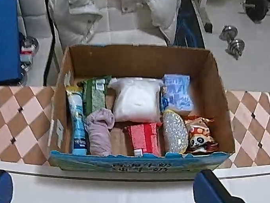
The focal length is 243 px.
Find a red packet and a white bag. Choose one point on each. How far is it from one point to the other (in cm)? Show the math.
Red packet: at (145, 136), depth ≈ 48.9 cm
White bag: at (137, 100), depth ≈ 51.3 cm
Difference across the image ≈ 7.6 cm
Depth difference = 51.3 − 48.9 = 2.4 cm
Total distance = √(difference across the image² + depth difference²) = √(7.6² + 2.4²) = 8.0 cm
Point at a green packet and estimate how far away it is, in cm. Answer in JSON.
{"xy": [95, 93], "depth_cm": 53.2}
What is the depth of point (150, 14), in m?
1.078
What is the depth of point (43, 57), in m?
1.096
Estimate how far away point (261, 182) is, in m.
0.453
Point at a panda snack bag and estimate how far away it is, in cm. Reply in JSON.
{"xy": [200, 138], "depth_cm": 46.6}
